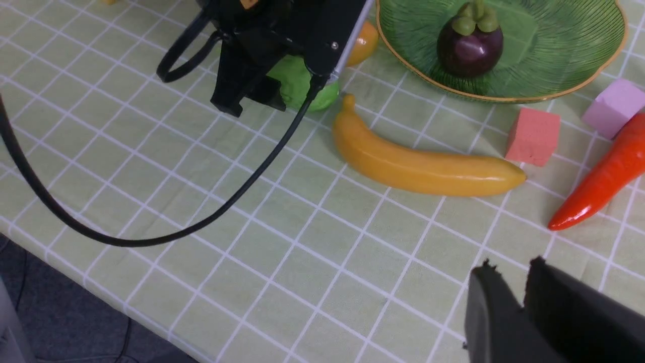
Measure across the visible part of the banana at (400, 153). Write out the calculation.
Real span ≈ 16.1 cm
Endpoints: (333, 125), (496, 194)
Apparent span = √((496 - 333)² + (194 - 125)²) = 177 px
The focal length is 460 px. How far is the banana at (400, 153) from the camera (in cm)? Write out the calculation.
Distance from the camera = focal length × real span / apparent span = 460 × 16.1 / 177 = 41.8 cm
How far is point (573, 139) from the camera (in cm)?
44.6
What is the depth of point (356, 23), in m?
0.33
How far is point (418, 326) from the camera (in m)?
0.37
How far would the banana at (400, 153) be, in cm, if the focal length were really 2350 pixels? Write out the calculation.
Distance from the camera = focal length × real span / apparent span = 2350 × 16.1 / 177 = 213.8 cm
